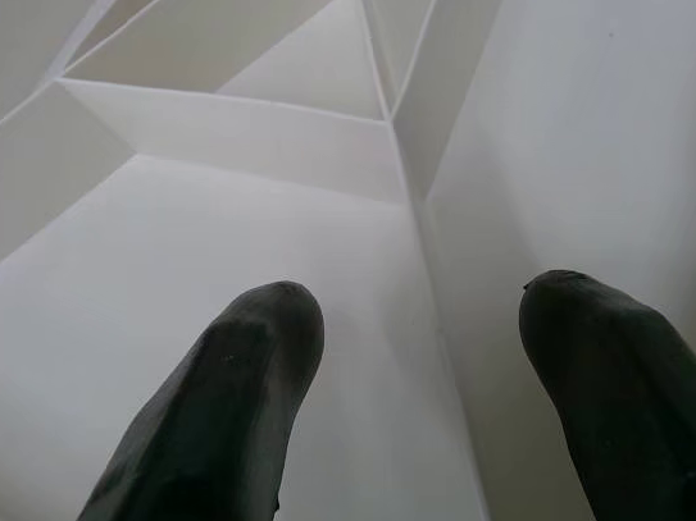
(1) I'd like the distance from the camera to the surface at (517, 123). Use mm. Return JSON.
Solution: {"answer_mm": 152}
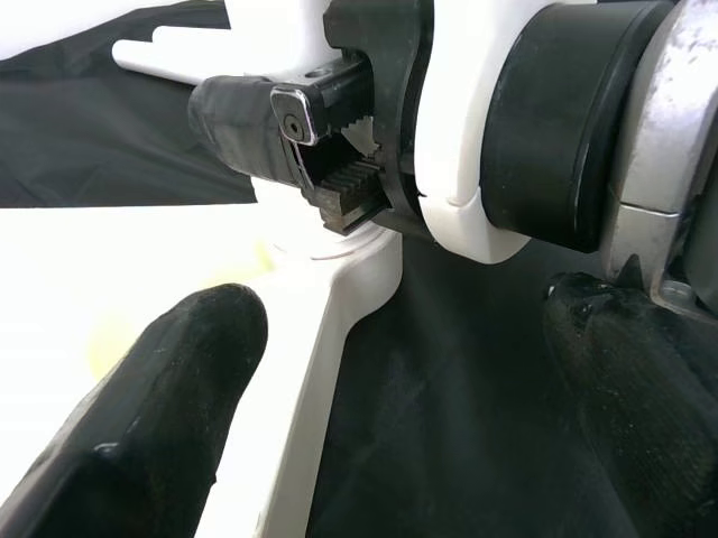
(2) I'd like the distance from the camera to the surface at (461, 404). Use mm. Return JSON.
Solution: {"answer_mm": 192}
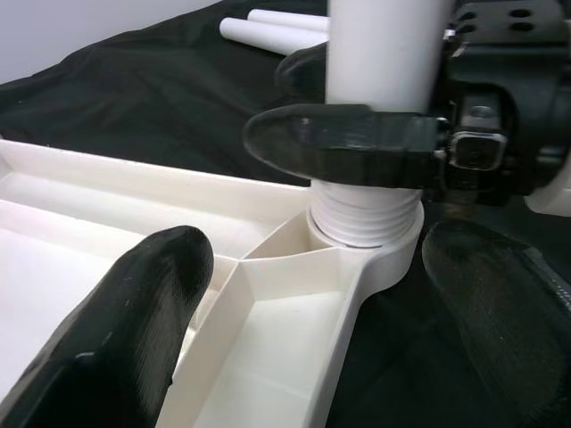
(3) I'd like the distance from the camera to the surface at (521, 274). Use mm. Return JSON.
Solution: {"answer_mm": 67}
